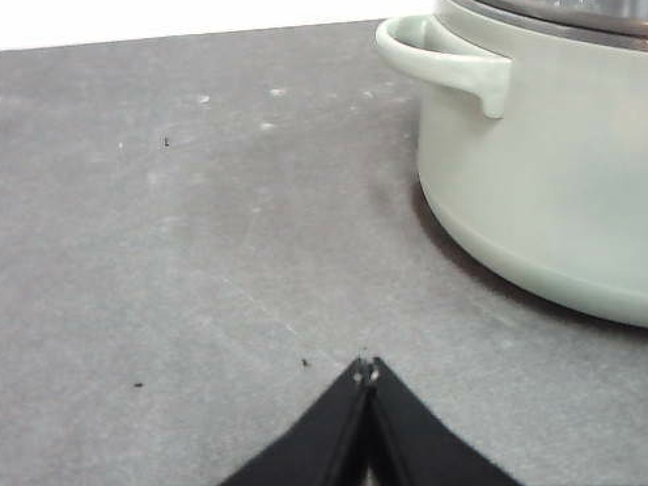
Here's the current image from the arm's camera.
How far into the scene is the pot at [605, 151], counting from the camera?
21.4cm

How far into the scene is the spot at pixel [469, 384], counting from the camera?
25.5cm

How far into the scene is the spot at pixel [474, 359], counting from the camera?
26.6cm

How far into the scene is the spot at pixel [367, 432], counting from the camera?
11.2cm

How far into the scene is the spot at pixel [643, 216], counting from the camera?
21.7cm

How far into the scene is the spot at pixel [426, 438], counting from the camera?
9.1cm

